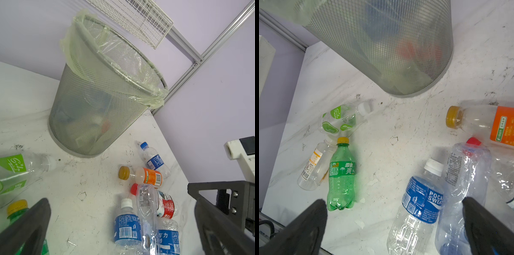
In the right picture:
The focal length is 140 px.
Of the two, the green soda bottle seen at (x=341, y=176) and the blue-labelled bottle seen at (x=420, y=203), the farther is the green soda bottle.
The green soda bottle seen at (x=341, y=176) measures 6 centimeters across.
